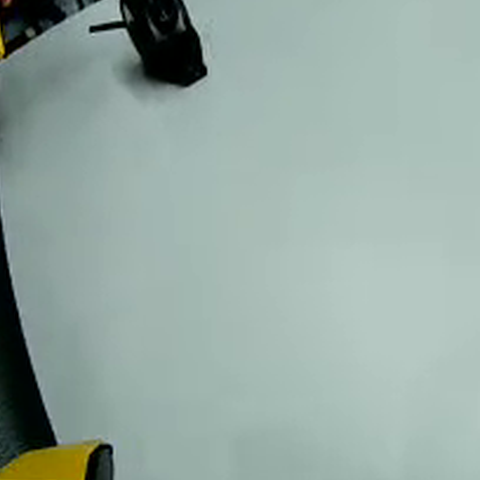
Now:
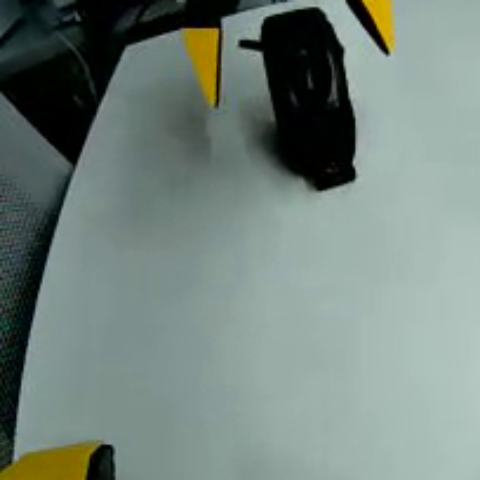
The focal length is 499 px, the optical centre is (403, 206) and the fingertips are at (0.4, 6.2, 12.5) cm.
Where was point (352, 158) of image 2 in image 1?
[203, 60]
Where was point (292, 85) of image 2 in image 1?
[153, 21]
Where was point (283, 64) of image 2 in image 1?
[143, 9]
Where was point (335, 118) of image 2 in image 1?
[184, 38]
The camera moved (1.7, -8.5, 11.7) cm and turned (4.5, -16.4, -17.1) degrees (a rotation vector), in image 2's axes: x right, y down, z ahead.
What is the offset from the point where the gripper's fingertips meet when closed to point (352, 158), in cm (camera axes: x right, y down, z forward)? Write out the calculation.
In image 1: (203, 60)
Lens distortion: too large to triangulate
Depth by eye ≈ 29.8 cm
Right of the camera = (x - centre x) · depth / focal length = (352 - 403) · 29.8 / 499 = -3.0 cm
Down from the camera = (y - centre y) · depth / focal length = (158 - 206) · 29.8 / 499 = -2.9 cm
From the fingertips = (right, down, depth) - fingertips = (-3.0, -2.9, 29.8) - (0.4, 6.2, 12.5) = (-3.4, -9.1, 17.3) cm
Would the fingertips close on that exact spot? no
